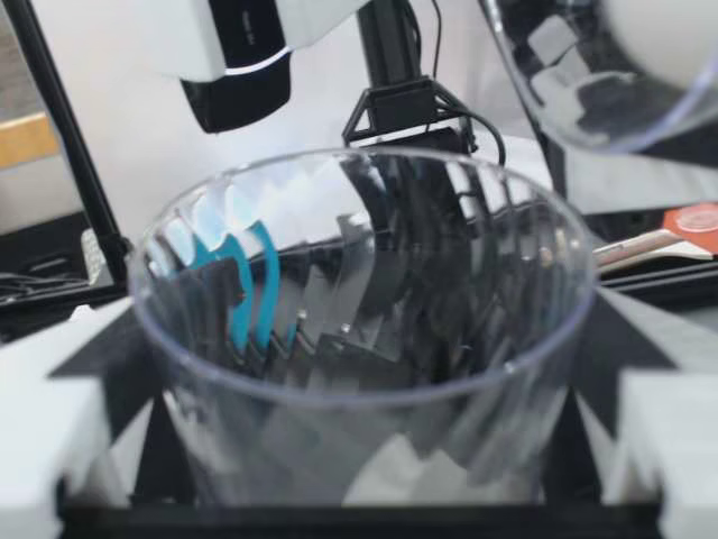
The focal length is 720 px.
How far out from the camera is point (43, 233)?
6.649 feet

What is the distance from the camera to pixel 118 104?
79.7 cm

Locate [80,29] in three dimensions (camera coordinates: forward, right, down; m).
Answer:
(0.752, -0.291, -0.264)

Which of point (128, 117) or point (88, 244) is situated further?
point (88, 244)

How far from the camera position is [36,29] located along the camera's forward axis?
648mm

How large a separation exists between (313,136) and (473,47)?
21.7 centimetres

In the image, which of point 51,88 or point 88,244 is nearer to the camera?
point 51,88

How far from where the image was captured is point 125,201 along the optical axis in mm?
845

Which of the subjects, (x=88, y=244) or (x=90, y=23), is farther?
(x=88, y=244)

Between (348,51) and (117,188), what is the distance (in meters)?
0.31

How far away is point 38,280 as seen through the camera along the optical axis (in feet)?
2.62

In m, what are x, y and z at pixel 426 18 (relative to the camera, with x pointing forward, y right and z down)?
(0.857, 0.085, -0.314)

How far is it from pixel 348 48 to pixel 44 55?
1.122 feet

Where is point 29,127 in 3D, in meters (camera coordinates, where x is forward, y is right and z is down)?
(3.355, -1.534, -0.718)

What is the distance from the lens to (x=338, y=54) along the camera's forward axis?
0.84 m

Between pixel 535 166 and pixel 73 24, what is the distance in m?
0.55

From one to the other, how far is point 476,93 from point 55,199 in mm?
1696

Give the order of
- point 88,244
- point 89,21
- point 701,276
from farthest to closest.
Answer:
point 88,244, point 89,21, point 701,276

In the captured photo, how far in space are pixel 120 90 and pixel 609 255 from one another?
54.4 centimetres

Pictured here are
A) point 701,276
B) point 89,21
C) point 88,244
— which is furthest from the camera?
point 88,244

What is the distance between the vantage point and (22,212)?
2.14 metres

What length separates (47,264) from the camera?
6.530 feet

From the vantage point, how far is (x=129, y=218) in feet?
2.80
